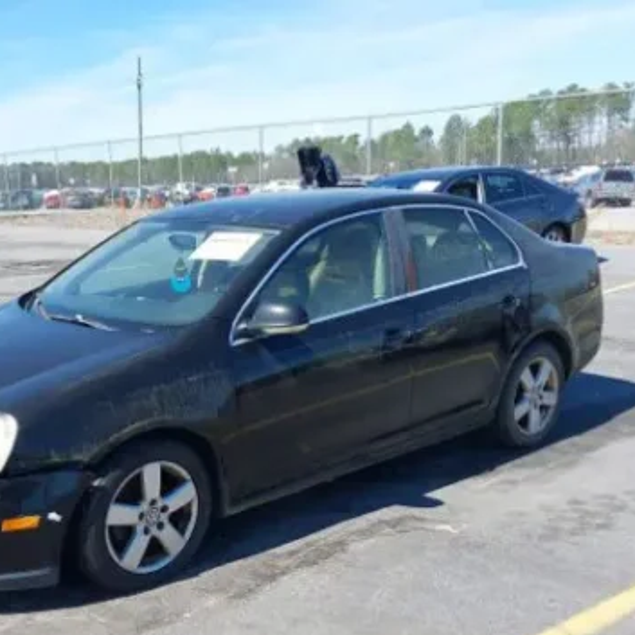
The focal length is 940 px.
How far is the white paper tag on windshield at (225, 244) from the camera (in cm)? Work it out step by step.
Opposite edges: (188, 258), (262, 233)
Physical size ≈ 37.5 cm
Size in pixels = √((262 - 188)² + (258 - 233)²) = 78 px
Depth = focal length × physical size / size in pixels = 940 × 37.5 / 78 = 451.9 cm
